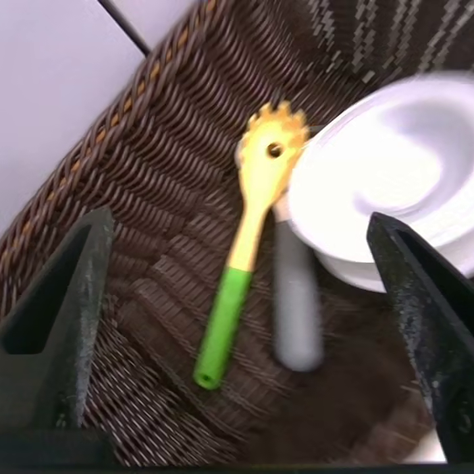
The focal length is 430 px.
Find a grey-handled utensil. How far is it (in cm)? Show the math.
Pixel: (296, 310)
Opposite edges: (273, 294), (319, 294)
Apparent size = 319 - 273 = 46 px
Physical size ≈ 2.6 cm
Distance from the camera = focal length * physical size / apparent size = 430 * 2.6 / 46 = 24.3 cm
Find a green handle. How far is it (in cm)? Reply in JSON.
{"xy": [224, 323], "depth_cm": 25.8}
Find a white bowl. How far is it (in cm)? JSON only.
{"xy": [419, 171], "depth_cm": 20.1}
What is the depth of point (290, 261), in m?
0.245
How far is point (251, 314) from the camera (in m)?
0.269
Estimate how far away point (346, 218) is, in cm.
20.6
